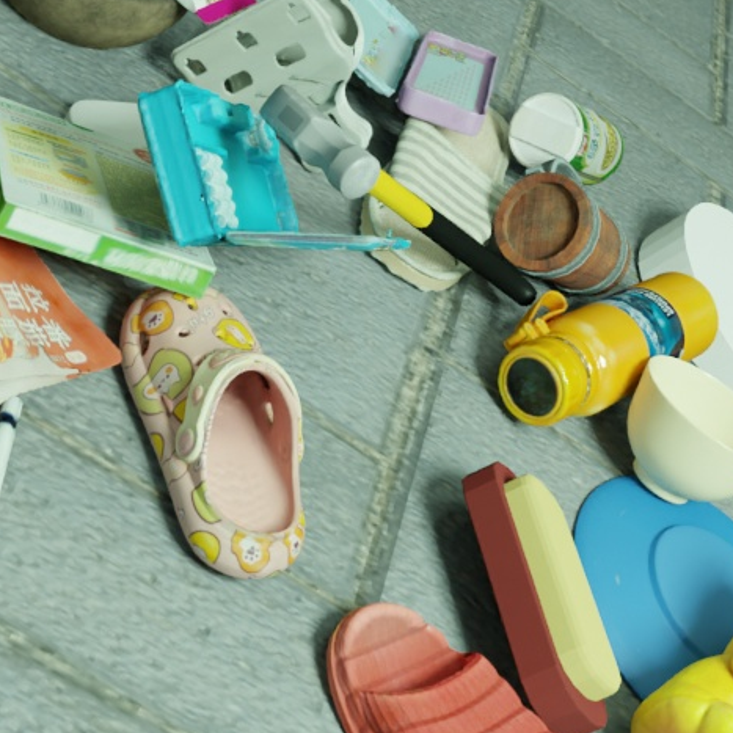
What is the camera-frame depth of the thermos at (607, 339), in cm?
111.1
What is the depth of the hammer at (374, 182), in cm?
98.2
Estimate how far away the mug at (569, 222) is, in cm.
115.8
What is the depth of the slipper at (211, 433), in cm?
83.9
